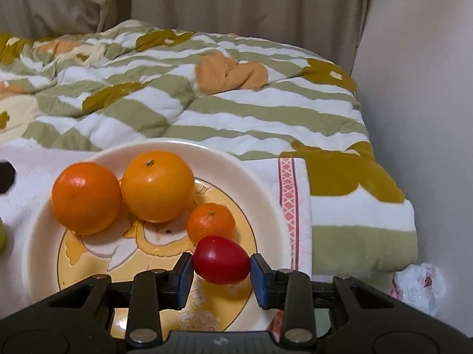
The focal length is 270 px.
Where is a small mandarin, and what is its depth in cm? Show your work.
Location: (211, 222)
Opposite edges: (186, 226), (234, 218)
Apparent size = sqrt((234 - 186)**2 + (226 - 218)**2) = 49 px
Actual size ~ 3.6 cm
Distance = focal length * actual size / apparent size = 270 * 3.6 / 49 = 19.8 cm
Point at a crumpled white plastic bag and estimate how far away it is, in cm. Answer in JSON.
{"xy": [423, 286], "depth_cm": 43.4}
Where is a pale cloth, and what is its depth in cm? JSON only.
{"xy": [35, 163], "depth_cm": 26.4}
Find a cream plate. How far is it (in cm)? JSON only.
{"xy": [262, 191], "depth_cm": 20.6}
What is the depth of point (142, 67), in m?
0.747
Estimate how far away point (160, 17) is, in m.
1.070
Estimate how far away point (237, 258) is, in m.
0.136
